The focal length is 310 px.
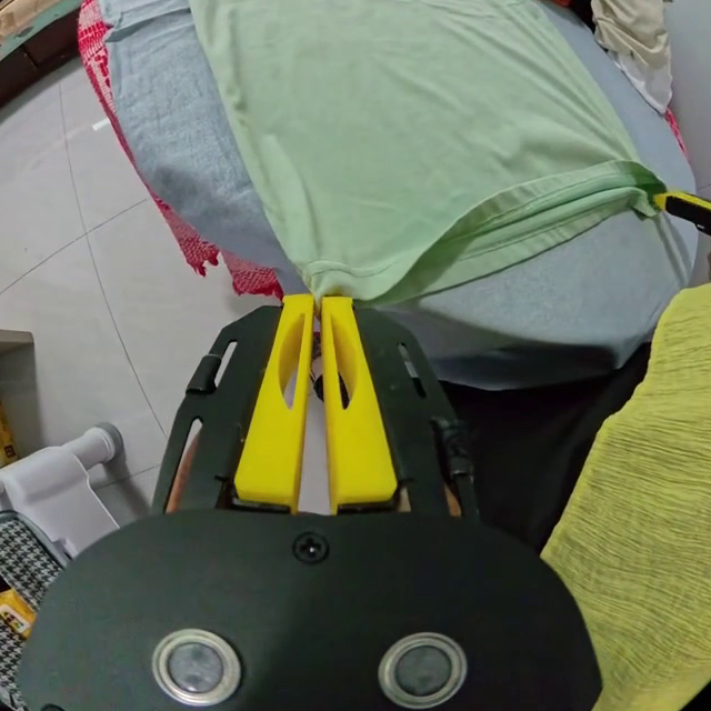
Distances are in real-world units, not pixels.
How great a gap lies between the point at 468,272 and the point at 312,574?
0.736ft

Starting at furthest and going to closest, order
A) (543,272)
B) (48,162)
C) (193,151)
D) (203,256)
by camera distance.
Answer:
1. (48,162)
2. (203,256)
3. (543,272)
4. (193,151)

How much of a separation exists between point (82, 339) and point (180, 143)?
1046 mm

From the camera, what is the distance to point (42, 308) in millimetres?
772

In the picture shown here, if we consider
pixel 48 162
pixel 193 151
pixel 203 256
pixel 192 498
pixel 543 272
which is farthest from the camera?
pixel 48 162

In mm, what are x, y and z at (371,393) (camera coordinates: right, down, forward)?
(5, 11, 87)

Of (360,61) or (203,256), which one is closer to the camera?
(360,61)

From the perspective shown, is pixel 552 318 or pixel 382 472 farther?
pixel 552 318

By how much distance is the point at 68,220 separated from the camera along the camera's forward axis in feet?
2.539

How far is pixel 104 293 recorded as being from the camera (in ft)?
2.748

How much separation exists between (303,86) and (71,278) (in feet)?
3.761

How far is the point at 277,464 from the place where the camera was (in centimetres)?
6.9

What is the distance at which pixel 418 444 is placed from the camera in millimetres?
77

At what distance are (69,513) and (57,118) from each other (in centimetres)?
159.6

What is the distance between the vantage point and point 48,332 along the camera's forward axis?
78.6 centimetres

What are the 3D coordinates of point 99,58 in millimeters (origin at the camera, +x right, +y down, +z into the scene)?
(-255, -296, 148)

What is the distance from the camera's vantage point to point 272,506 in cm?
6.4

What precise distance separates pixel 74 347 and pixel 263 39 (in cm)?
114.3

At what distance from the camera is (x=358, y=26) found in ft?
0.650

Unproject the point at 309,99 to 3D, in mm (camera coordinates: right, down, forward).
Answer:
(-32, -209, 200)

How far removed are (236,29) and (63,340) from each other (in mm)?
1158

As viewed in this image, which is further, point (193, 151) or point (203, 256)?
point (203, 256)

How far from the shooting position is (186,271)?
0.902 metres
